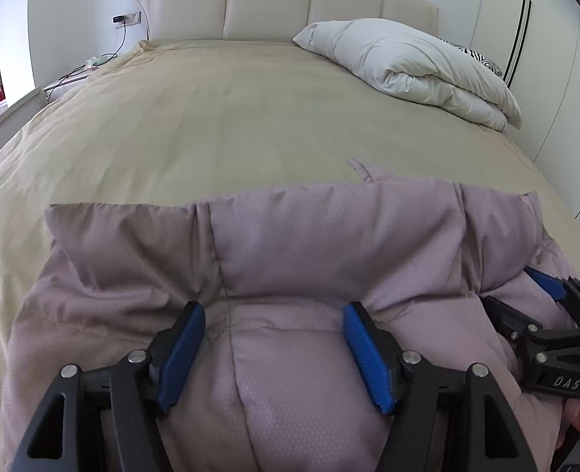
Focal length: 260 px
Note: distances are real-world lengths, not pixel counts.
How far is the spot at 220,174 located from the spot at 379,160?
19.4cm
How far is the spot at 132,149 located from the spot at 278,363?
26.2cm
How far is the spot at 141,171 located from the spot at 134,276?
14.9cm
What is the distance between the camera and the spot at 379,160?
29.7cm
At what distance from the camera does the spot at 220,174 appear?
22.1cm
